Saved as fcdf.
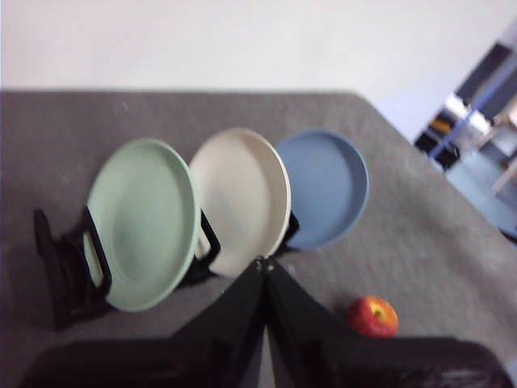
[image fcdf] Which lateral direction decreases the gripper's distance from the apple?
right
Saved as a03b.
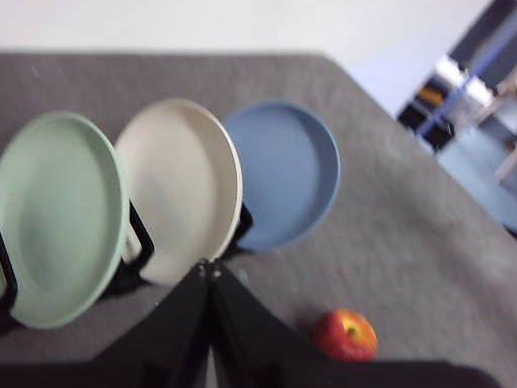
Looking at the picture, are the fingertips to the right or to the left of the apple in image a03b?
left
